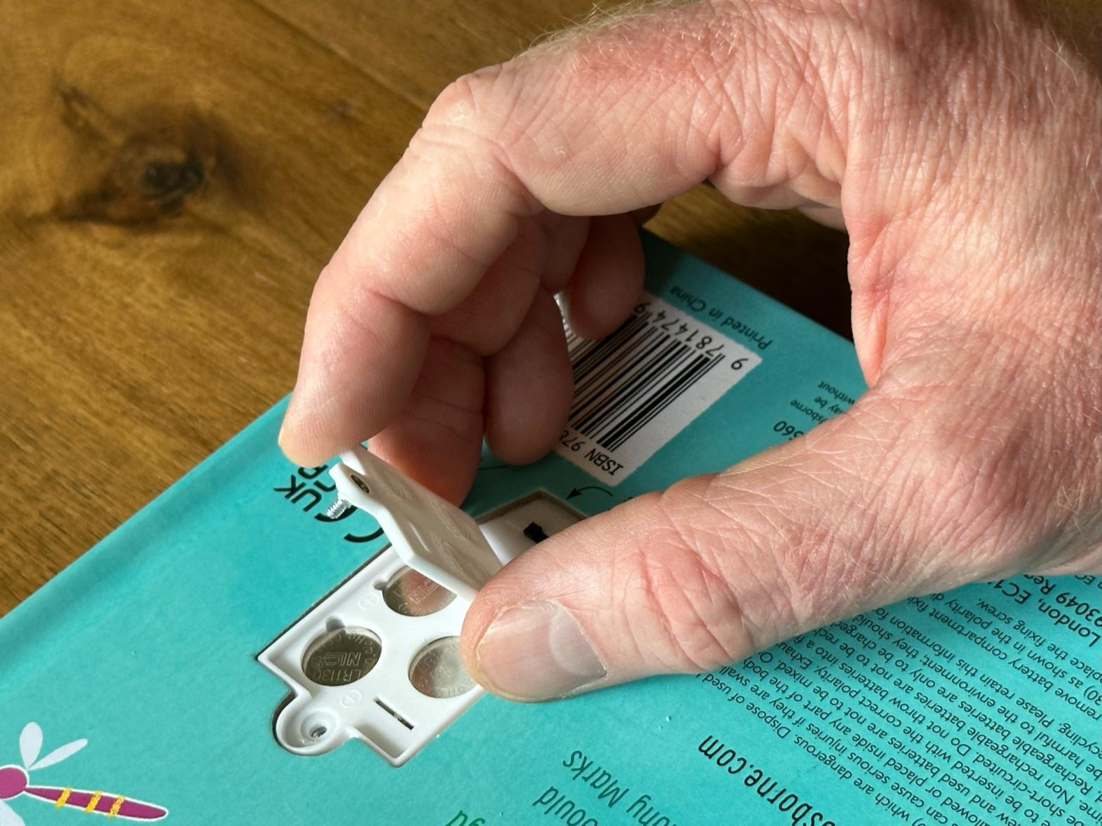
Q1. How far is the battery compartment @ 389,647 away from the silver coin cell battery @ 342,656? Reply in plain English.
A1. About 0.6 centimeters.

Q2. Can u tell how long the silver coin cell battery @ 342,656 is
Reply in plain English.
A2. Maybe 1.1 centimeters.

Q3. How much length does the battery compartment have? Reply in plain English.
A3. Probably 4.9 centimeters.

